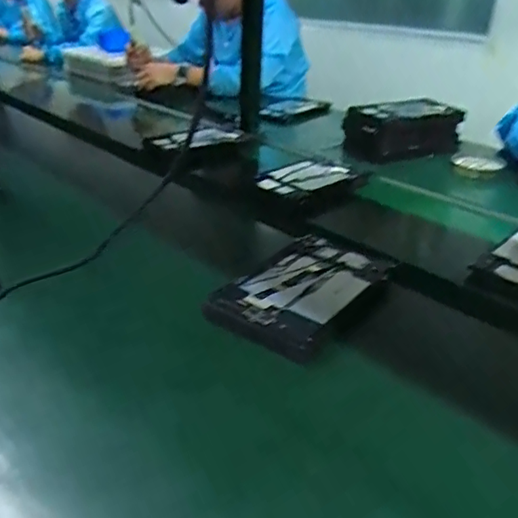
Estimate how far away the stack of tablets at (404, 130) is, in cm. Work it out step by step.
Endpoints: (341, 127), (466, 112)
True size ≈ 30.2 cm
Apparent size = √((466 - 341)² + (127 - 112)²) = 126 px
Focal length ≈ 510 px
Distance = focal length · true size / apparent size = 510 · 30.2 / 126 = 122.2 cm
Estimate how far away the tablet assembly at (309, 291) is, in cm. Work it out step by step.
Endpoints: (202, 311), (393, 262)
True size ≈ 25.6 cm
Apparent size = √((393 - 202)² + (311 - 262)²) = 197 px
Distance = focal length · true size / apparent size = 510 · 25.6 / 197 = 66.3 cm
